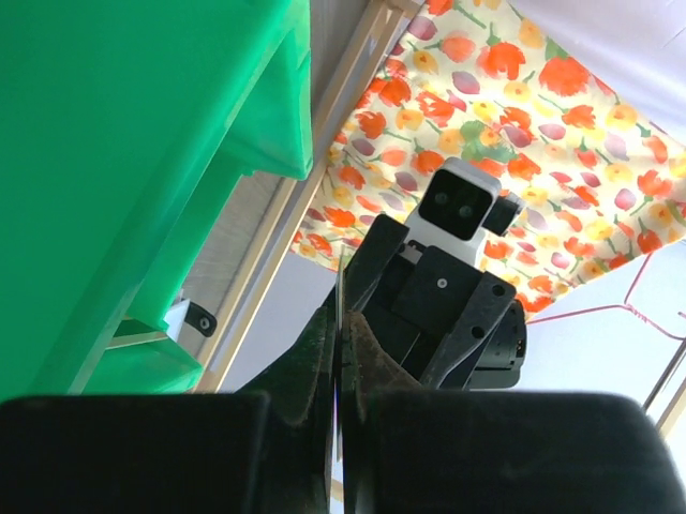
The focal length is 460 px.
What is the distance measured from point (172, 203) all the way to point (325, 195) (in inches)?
19.89

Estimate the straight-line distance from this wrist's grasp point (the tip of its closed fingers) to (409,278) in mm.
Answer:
147

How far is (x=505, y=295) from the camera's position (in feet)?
0.887

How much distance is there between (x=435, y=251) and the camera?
0.292 meters

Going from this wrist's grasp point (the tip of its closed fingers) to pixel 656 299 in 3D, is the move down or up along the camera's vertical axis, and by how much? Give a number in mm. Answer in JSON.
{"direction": "down", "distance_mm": 51}

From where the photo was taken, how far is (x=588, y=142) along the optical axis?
457 millimetres

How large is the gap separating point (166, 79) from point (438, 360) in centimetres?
18.4

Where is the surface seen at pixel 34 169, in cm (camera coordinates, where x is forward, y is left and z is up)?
(8.8, 5.9, 1.7)

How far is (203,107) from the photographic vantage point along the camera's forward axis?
0.286ft

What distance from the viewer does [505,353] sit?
13.90 inches

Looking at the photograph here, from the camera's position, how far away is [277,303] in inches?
32.59

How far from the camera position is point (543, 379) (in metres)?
0.821

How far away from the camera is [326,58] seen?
18.92 inches

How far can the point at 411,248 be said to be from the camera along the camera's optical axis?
0.300m

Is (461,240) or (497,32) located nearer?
(461,240)

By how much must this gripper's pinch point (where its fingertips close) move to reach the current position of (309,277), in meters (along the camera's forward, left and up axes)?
(0.685, 0.058, -0.019)

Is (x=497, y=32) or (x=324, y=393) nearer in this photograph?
(x=324, y=393)

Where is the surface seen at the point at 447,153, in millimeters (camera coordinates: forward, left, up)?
(504, -114, 112)

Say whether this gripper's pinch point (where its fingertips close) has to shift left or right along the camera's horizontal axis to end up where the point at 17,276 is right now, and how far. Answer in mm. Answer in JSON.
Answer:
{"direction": "left", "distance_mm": 59}

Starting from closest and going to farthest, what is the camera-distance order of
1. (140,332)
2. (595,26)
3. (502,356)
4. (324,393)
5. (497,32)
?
(324,393)
(140,332)
(502,356)
(497,32)
(595,26)

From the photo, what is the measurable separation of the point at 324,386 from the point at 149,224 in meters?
0.044

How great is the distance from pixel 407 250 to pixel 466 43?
22.3 cm

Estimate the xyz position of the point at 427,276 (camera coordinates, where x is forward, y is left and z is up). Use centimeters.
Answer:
(28.9, -5.2, -1.2)

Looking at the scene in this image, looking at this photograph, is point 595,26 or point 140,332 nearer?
point 140,332

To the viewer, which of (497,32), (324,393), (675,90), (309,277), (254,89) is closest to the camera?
(324,393)

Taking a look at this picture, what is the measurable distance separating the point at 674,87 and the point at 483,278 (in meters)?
0.424

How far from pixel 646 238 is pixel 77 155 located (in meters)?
0.565
